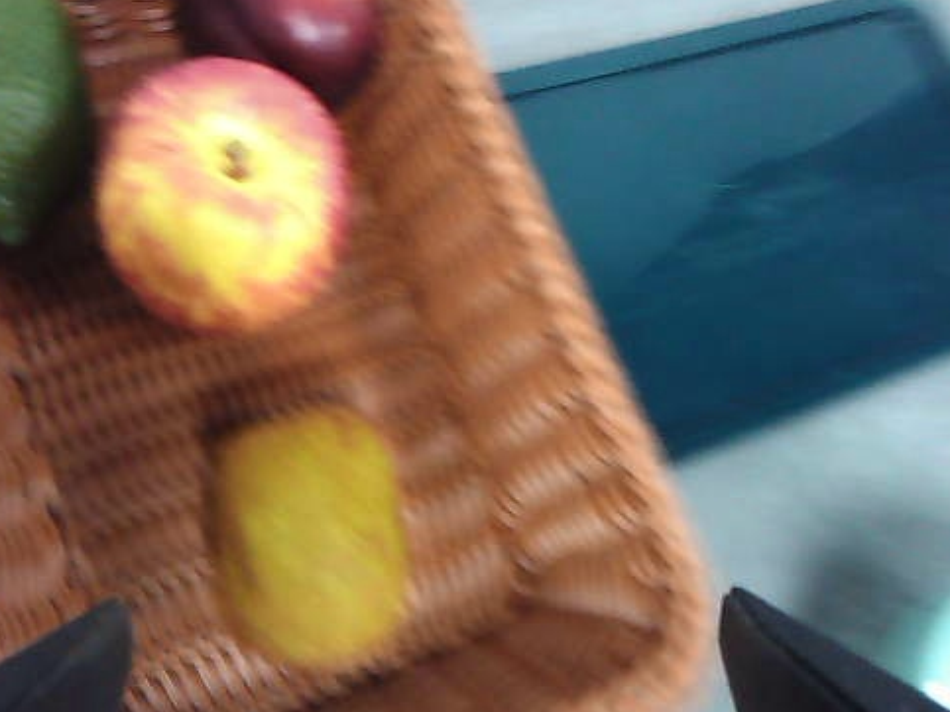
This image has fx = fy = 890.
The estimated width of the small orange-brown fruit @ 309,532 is 51 millimeters.
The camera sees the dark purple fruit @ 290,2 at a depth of 258 millimeters.
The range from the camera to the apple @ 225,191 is 230 millimeters.
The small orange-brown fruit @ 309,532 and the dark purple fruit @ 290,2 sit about 151 millimeters from each other.
